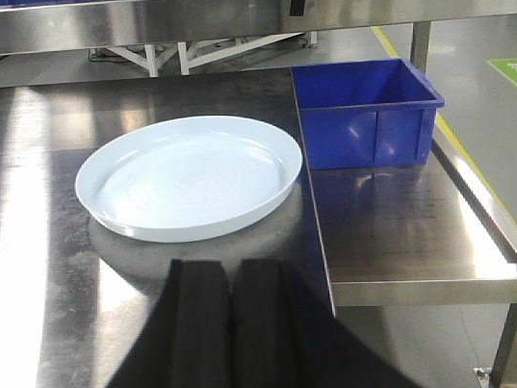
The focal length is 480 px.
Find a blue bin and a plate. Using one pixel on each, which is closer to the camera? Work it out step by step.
Blue bin: pixel (368, 112), depth ≈ 110.5 cm
Plate: pixel (188, 179), depth ≈ 40.0 cm
Comparison: 40.0 < 110.5
Closer: plate
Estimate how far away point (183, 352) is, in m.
0.081
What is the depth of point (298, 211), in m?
0.347
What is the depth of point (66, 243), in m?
0.340
